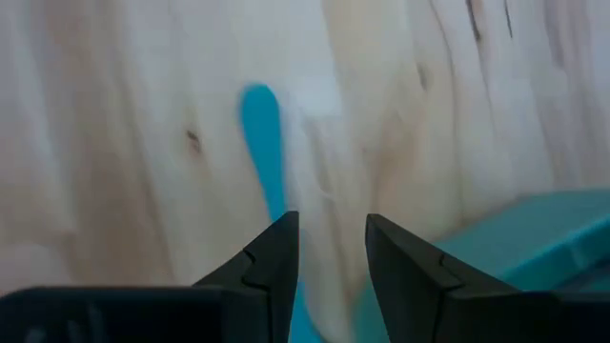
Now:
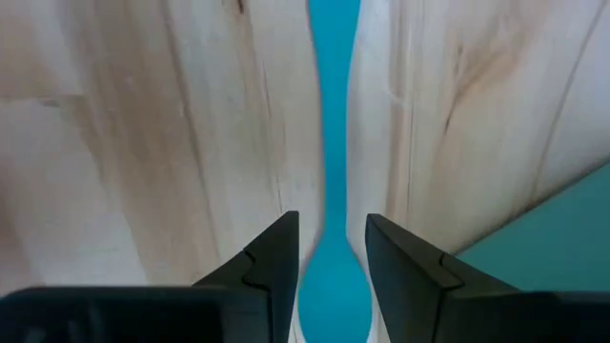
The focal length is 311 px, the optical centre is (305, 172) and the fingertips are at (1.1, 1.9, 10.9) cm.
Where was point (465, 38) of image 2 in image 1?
[366, 143]
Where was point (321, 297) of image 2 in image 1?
out of view
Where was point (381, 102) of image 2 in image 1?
[314, 197]
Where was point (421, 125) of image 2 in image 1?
[352, 210]
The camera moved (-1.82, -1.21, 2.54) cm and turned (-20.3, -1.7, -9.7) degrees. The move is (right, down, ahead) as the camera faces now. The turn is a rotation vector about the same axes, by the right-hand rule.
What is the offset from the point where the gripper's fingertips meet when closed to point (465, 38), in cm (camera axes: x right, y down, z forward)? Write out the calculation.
Match in image 1: (366, 143)
Lens distortion: small
Corrected for the turn = (366, 143) rotated by (20.3, 1.7, 9.7) degrees = (397, 36)
Parallax in x = 397 - 465 = -68 px
Pixels from centre = 397 - 305 = 92 px
Depth = (focal length * move right - pixels from centre * move ahead) / parallax = (311 * (-1.82) - 92 * 2.54) / (-68) = (-566.02 - 233.68) / (-68) = -799.7 / (-68) = 11.8 cm
Right of the camera ≈ 6.2 cm
Down from the camera ≈ -5.2 cm
From the fingertips = (right, down, depth) - fingertips = (6.2, -5.2, 11.8) - (1.1, 1.9, 10.9) = (5.1, -7.1, 0.9) cm
Would the fingertips close on that exact spot? no
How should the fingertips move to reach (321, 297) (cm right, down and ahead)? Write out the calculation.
Match in image 1: out of view, so can't triangulate
Estimated depth ≈ 15.5 cm
Right of the camera = (x - centre x) * depth / focal length = (321 - 305) * 15.5 / 311 = 0.8 cm
Down from the camera = (y - centre y) * depth / focal length = (297 - 172) * 15.5 / 311 = 6.2 cm
From the fingertips = (right, down, depth) - fingertips = (0.8, 6.2, 15.5) - (1.1, 1.9, 10.9) = (-0.3, 4.3, 4.6) cm
Would the fingertips close on that exact spot? no
